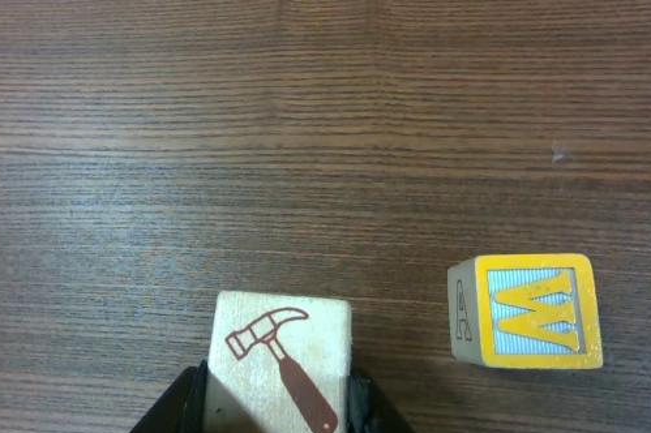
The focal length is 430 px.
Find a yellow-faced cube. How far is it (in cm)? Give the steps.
Pixel: (522, 295)
Edges: (525, 254), (525, 367)
Apparent span = 367 − 254 = 113 px
Actual span ≈ 3.0 cm
Distance = focal length × actual span ÷ apparent span = 430 × 3.0 ÷ 113 = 11.4 cm
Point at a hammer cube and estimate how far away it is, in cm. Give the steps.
Pixel: (278, 356)
Edges: (209, 365), (347, 376)
Apparent span = √((347 − 209)² + (376 − 365)²) = 138 px
Actual span ≈ 2.9 cm
Distance = focal length × actual span ÷ apparent span = 430 × 2.9 ÷ 138 = 9.0 cm
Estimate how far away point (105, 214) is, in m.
0.17
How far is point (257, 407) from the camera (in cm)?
8.5
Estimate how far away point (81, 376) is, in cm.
15.7
